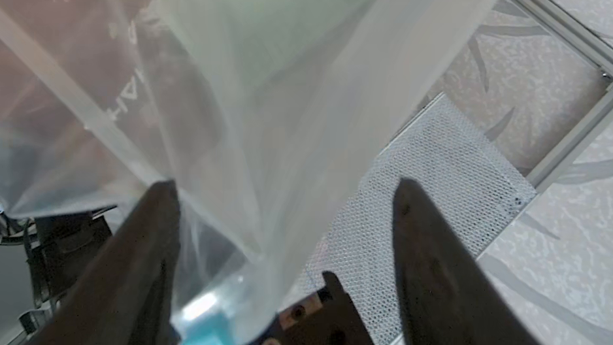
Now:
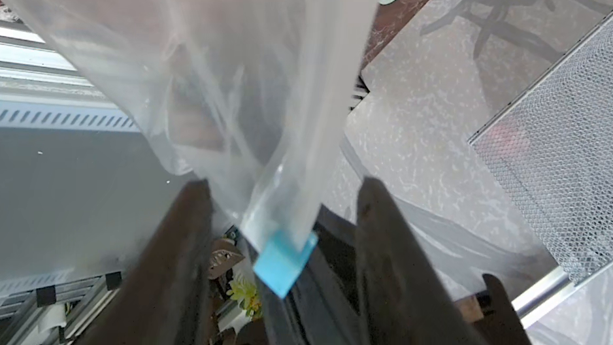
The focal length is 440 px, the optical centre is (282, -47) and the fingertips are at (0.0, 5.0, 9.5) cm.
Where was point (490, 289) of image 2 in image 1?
[328, 286]
